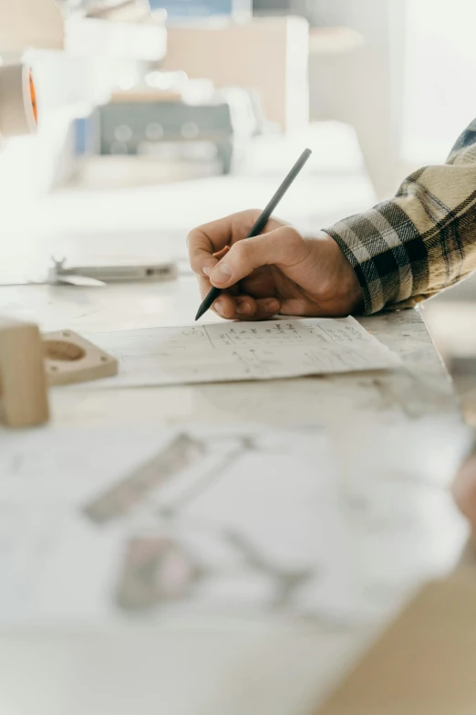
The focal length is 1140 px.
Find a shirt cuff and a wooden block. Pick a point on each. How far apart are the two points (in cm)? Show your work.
Shirt cuff: at (380, 253), depth ≈ 97.7 cm
Wooden block: at (75, 359), depth ≈ 81.6 cm
Offset in the image plane ≈ 25.6 cm
Depth offset = 97.7 − 81.6 = 16.1 cm
Straight-line distance = √(offset in the image plane² + depth offset²) = √(25.6² + 16.1²) = 30.2 cm
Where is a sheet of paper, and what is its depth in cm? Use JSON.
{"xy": [242, 352], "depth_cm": 84.5}
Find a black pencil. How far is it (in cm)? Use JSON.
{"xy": [259, 224], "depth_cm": 100.8}
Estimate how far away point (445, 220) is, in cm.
98.8
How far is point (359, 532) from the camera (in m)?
0.617
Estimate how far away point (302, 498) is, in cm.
64.3
